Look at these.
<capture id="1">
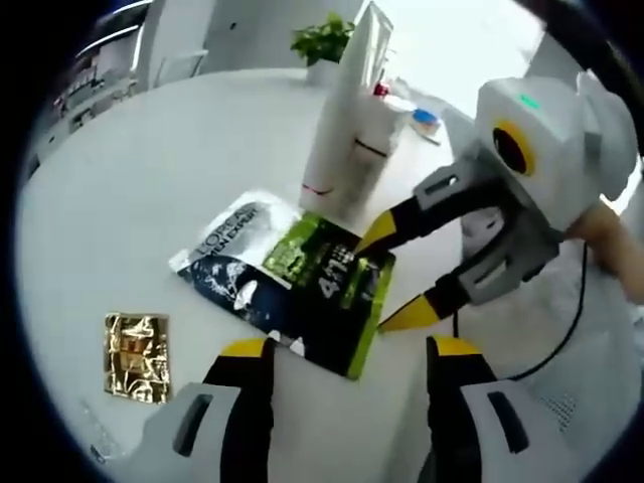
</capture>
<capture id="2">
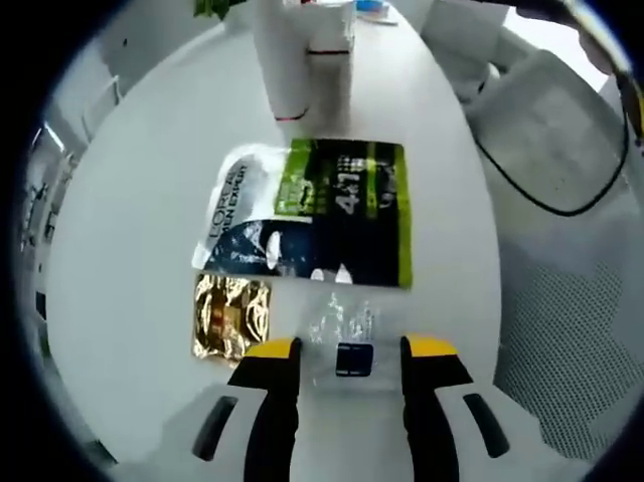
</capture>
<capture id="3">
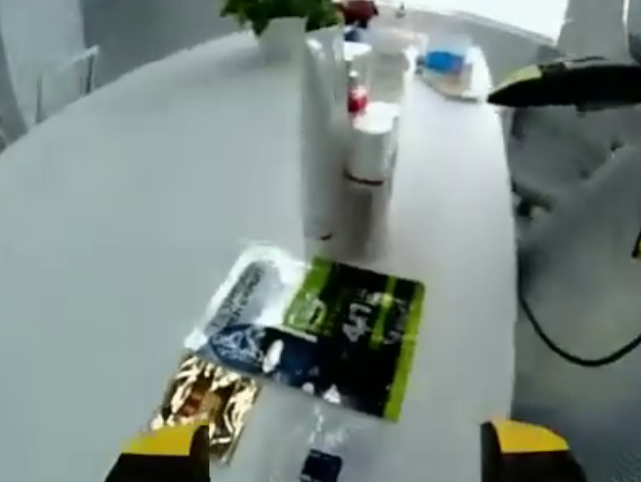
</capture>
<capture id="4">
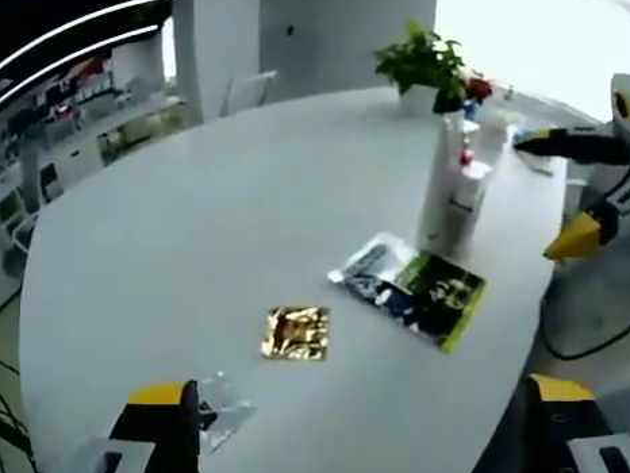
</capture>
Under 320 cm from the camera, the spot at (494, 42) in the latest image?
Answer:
yes
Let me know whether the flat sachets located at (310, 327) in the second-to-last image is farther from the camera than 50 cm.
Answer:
no
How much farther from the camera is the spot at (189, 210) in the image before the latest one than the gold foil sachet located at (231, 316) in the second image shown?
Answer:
23 cm
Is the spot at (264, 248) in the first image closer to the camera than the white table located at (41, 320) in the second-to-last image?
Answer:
yes
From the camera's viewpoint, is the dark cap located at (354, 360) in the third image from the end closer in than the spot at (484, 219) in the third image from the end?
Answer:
yes
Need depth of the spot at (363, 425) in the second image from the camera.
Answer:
11 cm
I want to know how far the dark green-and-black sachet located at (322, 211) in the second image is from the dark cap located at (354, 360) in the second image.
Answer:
10 cm
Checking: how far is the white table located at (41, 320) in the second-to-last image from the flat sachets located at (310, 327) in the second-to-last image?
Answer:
27 cm
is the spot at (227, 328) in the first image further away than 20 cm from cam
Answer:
no
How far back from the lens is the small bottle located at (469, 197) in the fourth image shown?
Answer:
29 cm
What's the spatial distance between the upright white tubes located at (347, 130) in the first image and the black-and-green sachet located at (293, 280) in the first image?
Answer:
11 cm
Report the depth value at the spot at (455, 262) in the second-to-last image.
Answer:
30 cm
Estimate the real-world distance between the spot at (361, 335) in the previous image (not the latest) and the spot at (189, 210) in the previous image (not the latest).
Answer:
23 cm
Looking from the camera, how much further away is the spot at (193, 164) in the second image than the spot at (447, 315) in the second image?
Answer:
4 cm
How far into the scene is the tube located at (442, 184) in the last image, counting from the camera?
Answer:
29 cm
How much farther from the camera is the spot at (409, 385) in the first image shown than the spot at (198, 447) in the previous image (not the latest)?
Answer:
4 cm
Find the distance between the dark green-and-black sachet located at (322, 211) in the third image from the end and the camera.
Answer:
14 cm
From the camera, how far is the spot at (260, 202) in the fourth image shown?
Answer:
49 cm
